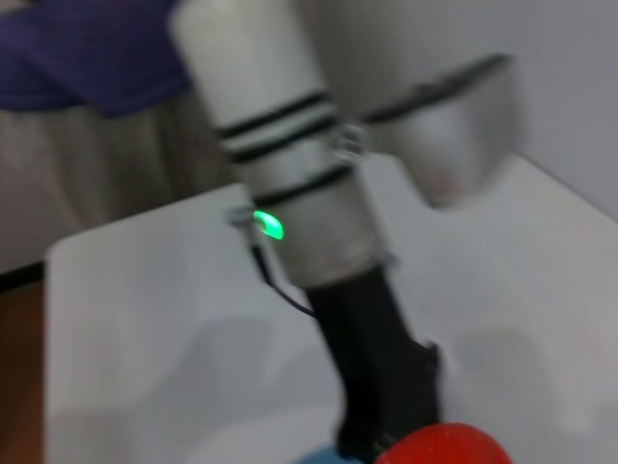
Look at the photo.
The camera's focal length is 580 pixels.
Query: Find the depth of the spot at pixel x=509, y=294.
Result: ~0.531 m
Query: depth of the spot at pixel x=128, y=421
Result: ~0.491 m
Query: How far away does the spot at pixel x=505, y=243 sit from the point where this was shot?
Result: ~0.589 m
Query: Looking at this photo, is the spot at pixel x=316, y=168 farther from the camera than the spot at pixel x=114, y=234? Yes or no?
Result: no
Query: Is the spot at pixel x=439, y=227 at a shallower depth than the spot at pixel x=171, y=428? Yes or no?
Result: no
